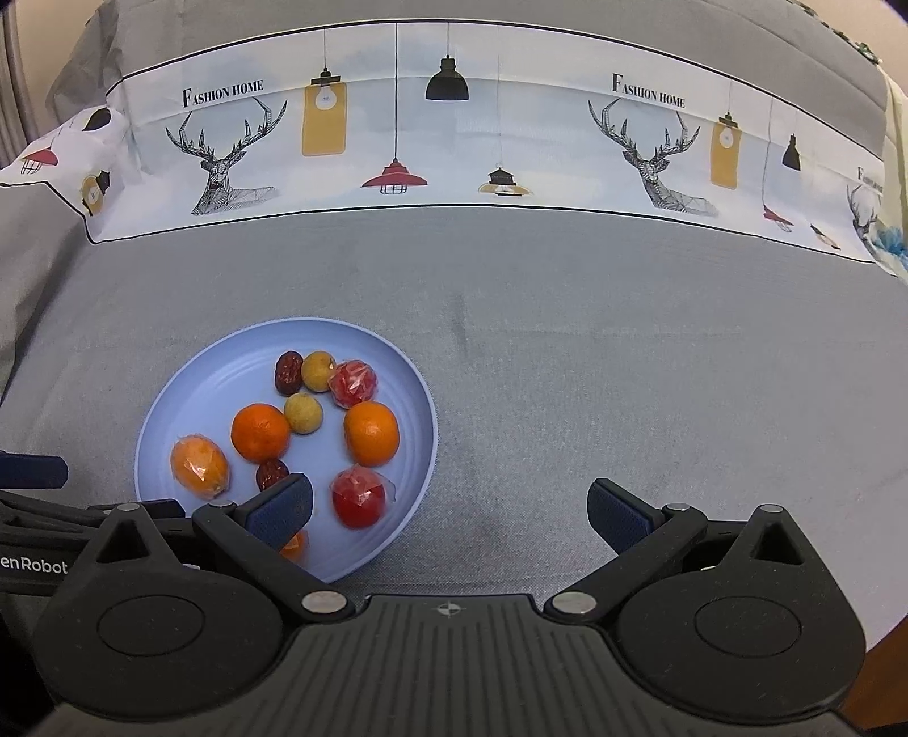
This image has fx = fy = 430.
Input: Would the test x < width / 2 evaluate to true for the small yellow fruit at pixel (304, 413)?
Output: yes
Input: Suppose the picture is rotated 270 degrees counterclockwise. Is the light blue plate at pixel (231, 375) then in the bottom or top half?
Output: top
